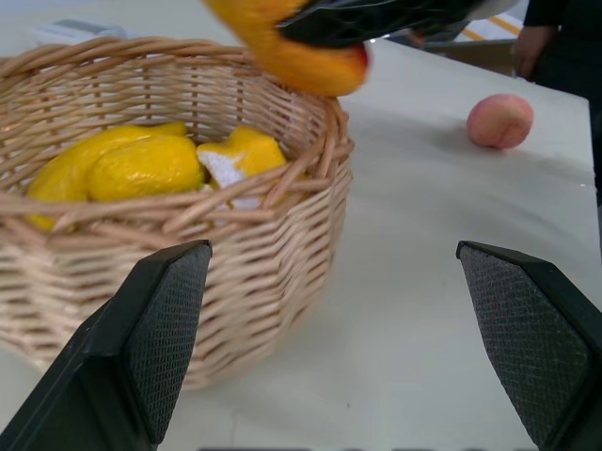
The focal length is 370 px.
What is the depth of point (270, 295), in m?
0.16
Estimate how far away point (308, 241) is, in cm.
16.6
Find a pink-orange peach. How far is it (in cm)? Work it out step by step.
Position in the image: (499, 121)
Opposite edges: (500, 94), (500, 149)
Size in pixels = 149 - 94 = 55 px
Actual size: about 5.9 cm
Depth = focal length * actual size / size in pixels = 370 * 5.9 / 55 = 39.7 cm
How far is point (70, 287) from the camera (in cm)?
12.5
